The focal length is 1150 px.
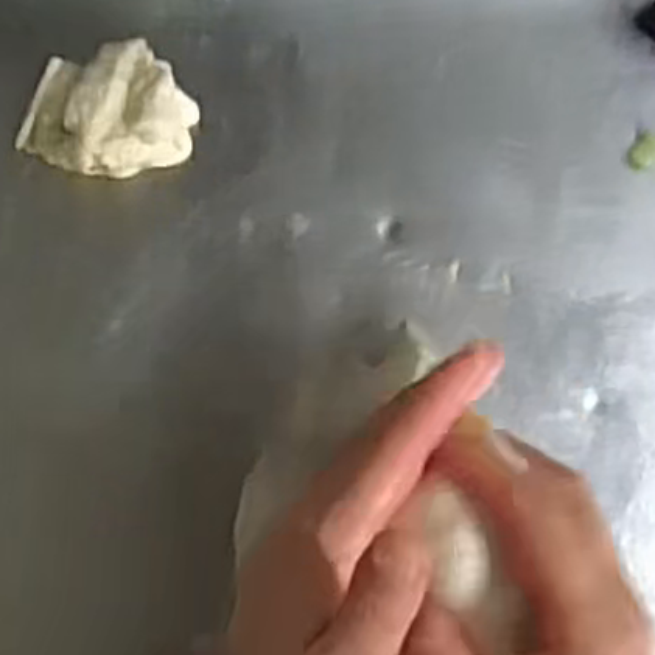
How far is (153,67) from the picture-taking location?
0.418 meters

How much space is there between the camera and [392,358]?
0.438 m

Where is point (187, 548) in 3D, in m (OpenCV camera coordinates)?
(-0.052, 0.081, 0.428)

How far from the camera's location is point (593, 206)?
0.458 m

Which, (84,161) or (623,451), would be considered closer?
(84,161)

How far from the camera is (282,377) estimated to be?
1.427ft

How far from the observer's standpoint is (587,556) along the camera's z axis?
35.3 centimetres

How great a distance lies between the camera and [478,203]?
1.480 ft

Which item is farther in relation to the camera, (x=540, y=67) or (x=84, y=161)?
(x=540, y=67)

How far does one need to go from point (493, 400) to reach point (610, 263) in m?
0.072

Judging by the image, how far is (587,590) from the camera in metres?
0.346

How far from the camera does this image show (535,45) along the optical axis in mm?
454

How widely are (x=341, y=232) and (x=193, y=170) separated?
0.061 meters

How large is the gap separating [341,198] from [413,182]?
0.029 meters

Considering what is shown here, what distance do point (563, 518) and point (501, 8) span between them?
0.206m

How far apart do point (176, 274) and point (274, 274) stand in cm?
3.7

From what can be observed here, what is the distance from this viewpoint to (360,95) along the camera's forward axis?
44.6cm

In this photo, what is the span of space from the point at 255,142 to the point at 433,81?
2.91 inches

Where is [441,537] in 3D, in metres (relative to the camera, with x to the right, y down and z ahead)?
(0.035, 0.065, 0.365)

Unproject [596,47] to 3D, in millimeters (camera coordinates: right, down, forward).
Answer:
(107, -111, 457)
